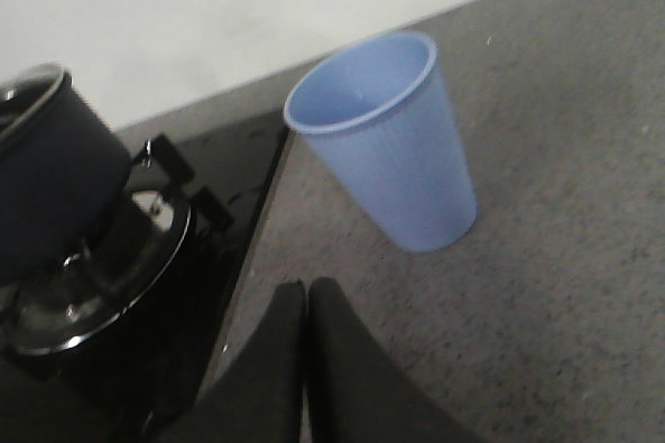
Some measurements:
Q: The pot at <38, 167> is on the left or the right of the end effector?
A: left
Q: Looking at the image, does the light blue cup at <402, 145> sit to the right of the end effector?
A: yes
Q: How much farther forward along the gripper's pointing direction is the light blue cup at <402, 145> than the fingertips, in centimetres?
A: 14.2
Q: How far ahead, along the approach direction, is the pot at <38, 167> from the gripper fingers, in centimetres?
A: 23.4
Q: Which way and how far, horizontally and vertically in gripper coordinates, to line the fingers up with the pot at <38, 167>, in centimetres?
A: 17.0 left; 5.0 down
